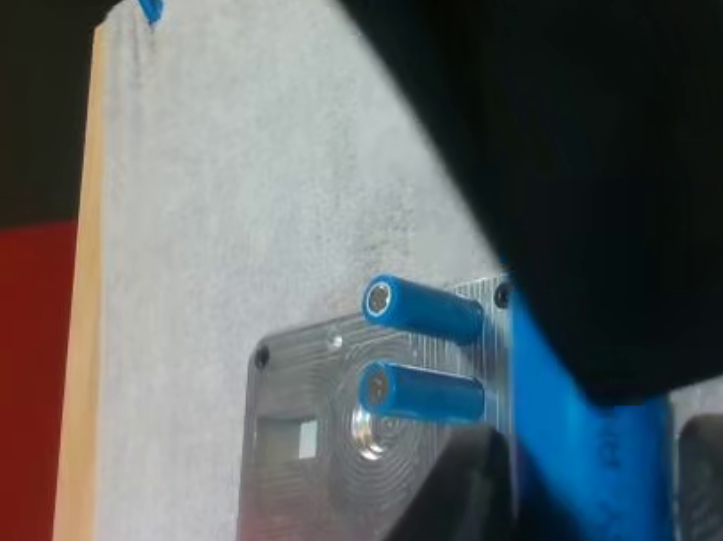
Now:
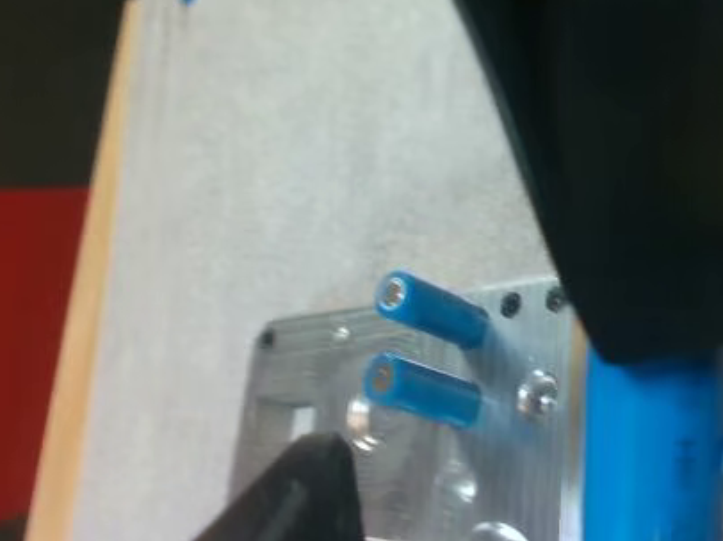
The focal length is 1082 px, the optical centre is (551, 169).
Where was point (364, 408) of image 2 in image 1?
[366, 418]
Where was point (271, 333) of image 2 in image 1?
[265, 351]
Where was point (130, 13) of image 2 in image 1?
[100, 41]
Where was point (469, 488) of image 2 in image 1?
hidden
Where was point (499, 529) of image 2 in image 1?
hidden
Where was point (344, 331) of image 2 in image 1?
[339, 340]
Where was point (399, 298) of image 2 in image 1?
[386, 302]
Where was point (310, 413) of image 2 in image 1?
[314, 427]
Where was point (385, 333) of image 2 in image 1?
[380, 338]
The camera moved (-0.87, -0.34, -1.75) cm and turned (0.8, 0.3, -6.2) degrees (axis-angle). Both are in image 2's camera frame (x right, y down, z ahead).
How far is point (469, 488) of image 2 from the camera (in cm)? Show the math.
Match in image 1: hidden, so can't triangulate
Depth by eye: about 40.6 cm
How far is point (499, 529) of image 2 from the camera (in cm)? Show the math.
Match in image 1: hidden, so can't triangulate
Depth by eye: about 39.3 cm
